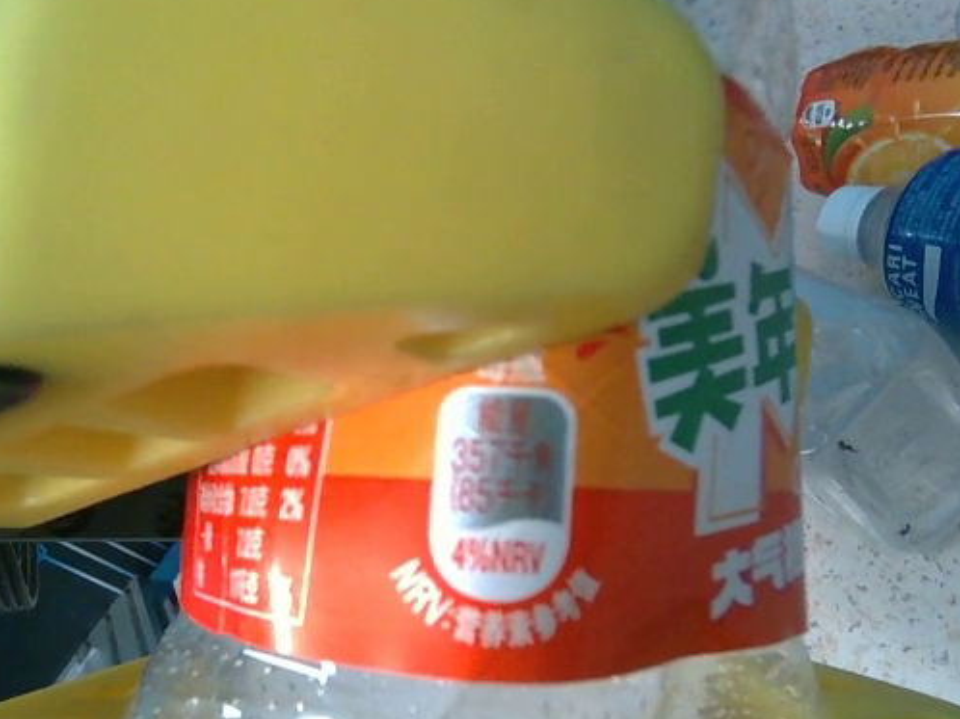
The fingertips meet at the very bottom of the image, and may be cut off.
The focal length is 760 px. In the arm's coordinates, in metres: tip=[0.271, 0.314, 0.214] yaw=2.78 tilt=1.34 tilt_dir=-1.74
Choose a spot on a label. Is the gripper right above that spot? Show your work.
Label: at (521, 519)
Spot straight below the gripper: (455, 690)
Offset right in the picture ≈ 0.034 m
Offset up in the picture ≈ -0.010 m (measured parallel to the ground, though from here the point appears above the landing spot)
Picture right, in the arm's axes = (cos(yaw), sin(yaw)) = (cos(2.78), sin(2.78)) = (-0.935, 0.354)
Picture up, in the arm's axes = (-sin(yaw), cos(yaw)) = (-0.354, -0.935)
Move = offset right × picture right + offset up × picture up = 0.034 × (-0.935, 0.354) + (-0.010) × (-0.354, -0.935) = (-0.028, 0.021) m
Target = tip + move = (0.271, 0.314) + (-0.028, 0.021) = (0.243, 0.335) m
Distance to move = √((-0.028)² + 0.021²) = 0.035 m
Lined up (within 0.02 m)? 0.035 ≥ 0.02, so no
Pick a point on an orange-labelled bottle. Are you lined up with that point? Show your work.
Orange-labelled bottle: at (924, 105)
Spot straight below the gripper: (455, 690)
Offset right in the picture ≈ 0.125 m
Offset up in the picture ≈ 0.246 m
Picture right, in the arm's axes = (cos(yaw), sin(yaw)) = (cos(2.78), sin(2.78)) = (-0.935, 0.354)
Picture up, in the arm's axes = (-sin(yaw), cos(yaw)) = (-0.354, -0.935)
Move = offset right × picture right + offset up × picture up = 0.125 × (-0.935, 0.354) + 0.246 × (-0.354, -0.935) = (-0.204, -0.186) m
Target = tip + move = (0.271, 0.314) + (-0.204, -0.186) = (0.067, 0.128) m
Distance to move = √((-0.204)² + (-0.186)²) = 0.276 m
Lined up (within 0.02 m)? 0.276 ≥ 0.02, so no
